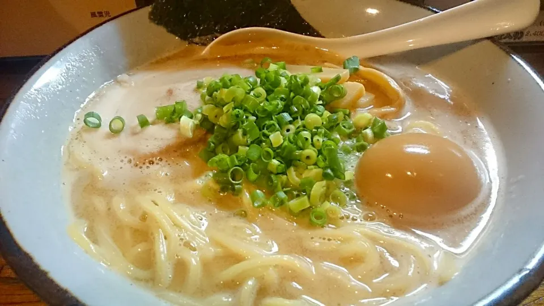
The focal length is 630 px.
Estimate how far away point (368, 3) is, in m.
0.354
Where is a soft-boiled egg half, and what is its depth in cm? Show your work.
Pixel: (417, 177)
Edges: (356, 171), (481, 182)
Apparent span = √((481 − 356)² + (182 − 171)²) = 125 px
True span ≈ 5.0 cm
Depth = focal length × true span / apparent span = 630 × 5.0 / 125 = 25.2 cm
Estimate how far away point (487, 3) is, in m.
0.310
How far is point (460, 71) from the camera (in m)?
0.323
